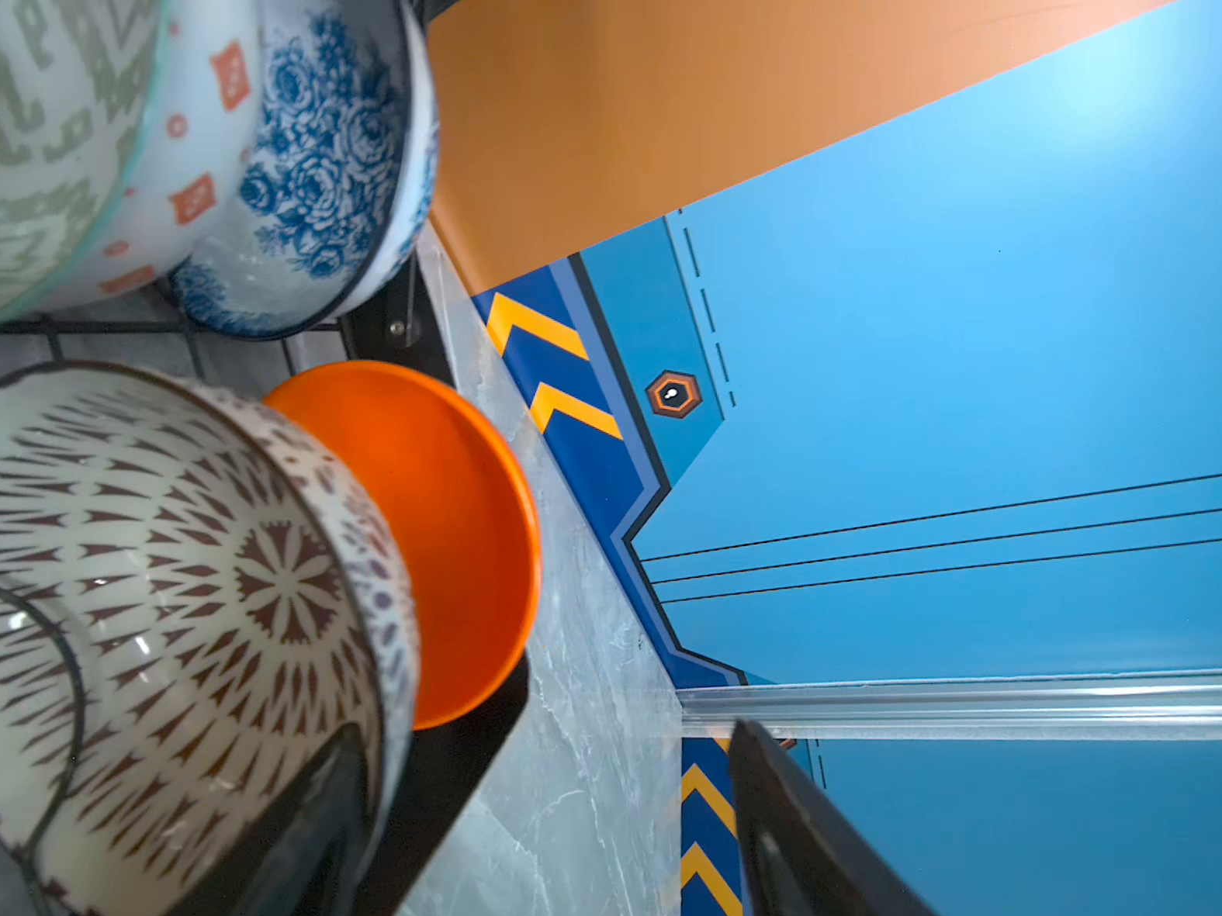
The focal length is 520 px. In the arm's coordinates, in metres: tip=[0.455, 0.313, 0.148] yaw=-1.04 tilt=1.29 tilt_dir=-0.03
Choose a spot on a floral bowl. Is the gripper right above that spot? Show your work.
Floral bowl: at (115, 489)
Going straight down, the gripper lands at: (198, 751)
Gap right in the picture ≈ -0.038 m
Gap up in the picture ≈ 0.055 m
Picture right, in the arm's axes = (cos(yaw), sin(yaw)) = (cos(-1.04), sin(-1.04)) = (0.506, -0.862)
Picture up, in the arm's axes = (-sin(yaw), cos(yaw)) = (0.862, 0.506)
Move = gap right * picture right + gap up * picture up = -0.038 * (0.506, -0.862) + 0.055 * (0.862, 0.506) = (0.028, 0.061) m
Target = tip + move = (0.455, 0.313) + (0.028, 0.061) = (0.483, 0.374) m
Distance to move = sqrt(0.028^2 + 0.061^2) = 0.067 m
Lined up (within 0.02 m)? 0.067 >= 0.02, so no
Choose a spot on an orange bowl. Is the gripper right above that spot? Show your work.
Orange bowl: at (436, 467)
Going straight down, the gripper lands at: (198, 751)
Gap right in the picture ≈ 0.028 m
Gap up in the picture ≈ 0.079 m
Picture right, in the arm's axes = (cos(yaw), sin(yaw)) = (cos(-1.04), sin(-1.04)) = (0.506, -0.862)
Picture up, in the arm's axes = (-sin(yaw), cos(yaw)) = (0.862, 0.506)
Move = gap right * picture right + gap up * picture up = 0.028 * (0.506, -0.862) + 0.079 * (0.862, 0.506) = (0.082, 0.016) m
Target = tip + move = (0.455, 0.313) + (0.082, 0.016) = (0.537, 0.329) m
Distance to move = sqrt(0.082^2 + 0.016^2) = 0.084 m
Lined up (within 0.02 m)? 0.084 >= 0.02, so no
